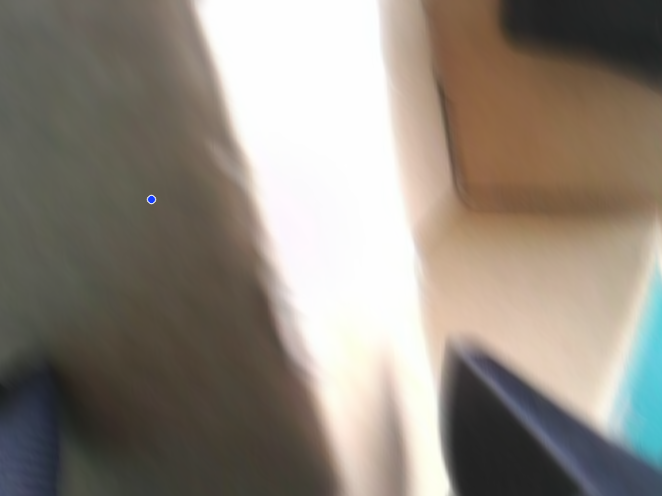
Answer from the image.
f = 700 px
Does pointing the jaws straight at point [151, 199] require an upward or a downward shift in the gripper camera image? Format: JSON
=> {"estimate": "up"}
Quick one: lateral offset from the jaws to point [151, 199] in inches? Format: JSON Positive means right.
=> {"right_in": -0.5}
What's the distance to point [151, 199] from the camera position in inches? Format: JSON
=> {"estimate_in": 3.5}
